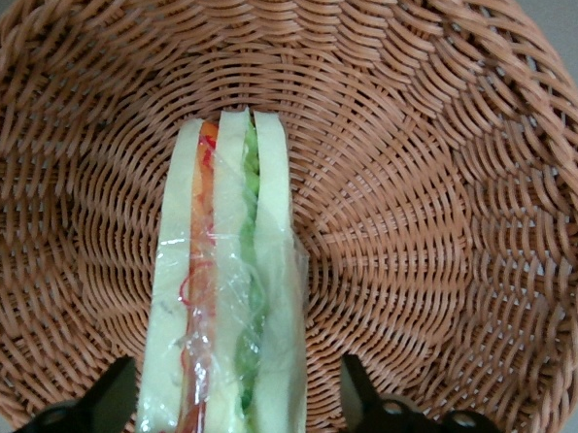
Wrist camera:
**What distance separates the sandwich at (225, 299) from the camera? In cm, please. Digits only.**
12.2

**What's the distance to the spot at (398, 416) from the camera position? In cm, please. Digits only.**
10.1

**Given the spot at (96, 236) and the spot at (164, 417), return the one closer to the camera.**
spot at (164, 417)

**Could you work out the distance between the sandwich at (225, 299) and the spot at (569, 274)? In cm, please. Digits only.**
13.5

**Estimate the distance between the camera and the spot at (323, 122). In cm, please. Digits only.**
18.2

